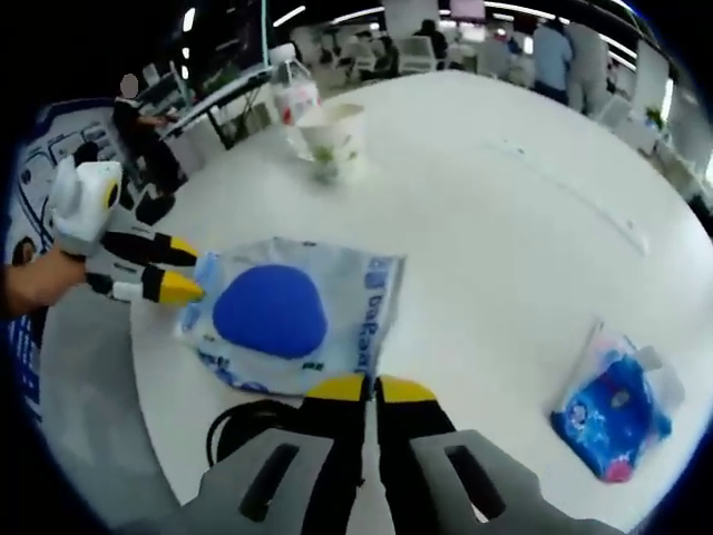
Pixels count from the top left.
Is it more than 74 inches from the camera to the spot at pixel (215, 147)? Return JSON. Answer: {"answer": false}
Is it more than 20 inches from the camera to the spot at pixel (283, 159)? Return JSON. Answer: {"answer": false}
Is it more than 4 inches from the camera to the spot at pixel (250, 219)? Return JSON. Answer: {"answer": true}
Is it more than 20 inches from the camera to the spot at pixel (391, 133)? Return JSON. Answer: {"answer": false}
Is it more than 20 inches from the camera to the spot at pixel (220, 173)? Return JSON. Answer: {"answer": false}
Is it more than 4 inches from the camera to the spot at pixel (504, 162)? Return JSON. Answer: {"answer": true}
